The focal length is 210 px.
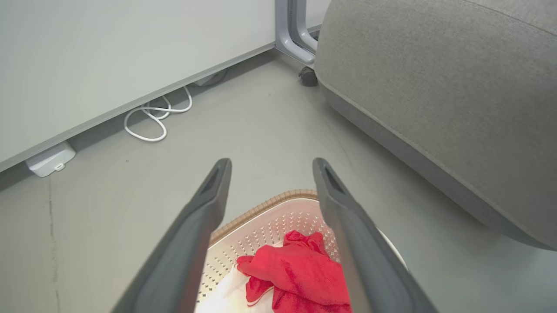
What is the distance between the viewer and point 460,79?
0.28m

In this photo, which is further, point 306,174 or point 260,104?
point 260,104

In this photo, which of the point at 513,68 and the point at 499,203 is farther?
the point at 499,203

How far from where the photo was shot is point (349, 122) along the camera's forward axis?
586 millimetres

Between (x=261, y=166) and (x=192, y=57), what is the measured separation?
344 mm

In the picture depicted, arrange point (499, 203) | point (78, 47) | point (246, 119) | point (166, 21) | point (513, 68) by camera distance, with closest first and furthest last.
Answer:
1. point (513, 68)
2. point (499, 203)
3. point (78, 47)
4. point (166, 21)
5. point (246, 119)

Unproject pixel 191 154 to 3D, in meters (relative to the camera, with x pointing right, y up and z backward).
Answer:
(-0.218, -0.011, -0.525)

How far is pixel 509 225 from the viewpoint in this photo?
310 millimetres

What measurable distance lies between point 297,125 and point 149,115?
1.386 ft

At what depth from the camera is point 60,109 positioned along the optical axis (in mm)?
439

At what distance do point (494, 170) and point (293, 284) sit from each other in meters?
0.32

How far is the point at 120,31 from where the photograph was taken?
42.4cm

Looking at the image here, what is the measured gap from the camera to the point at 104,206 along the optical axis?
445 mm

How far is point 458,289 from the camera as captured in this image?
348 mm

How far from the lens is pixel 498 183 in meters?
0.29

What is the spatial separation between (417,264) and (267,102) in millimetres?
524

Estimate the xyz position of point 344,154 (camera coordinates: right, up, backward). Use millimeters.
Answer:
(163, -12, -524)
